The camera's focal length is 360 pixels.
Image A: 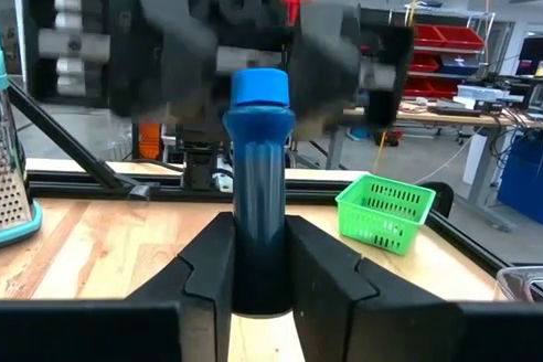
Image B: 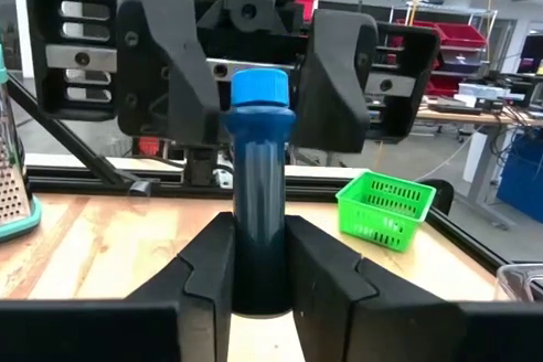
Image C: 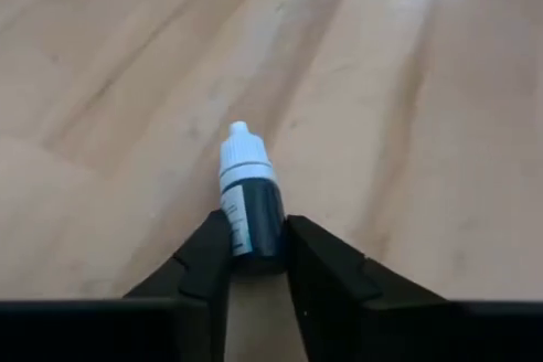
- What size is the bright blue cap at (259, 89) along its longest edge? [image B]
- 16 mm
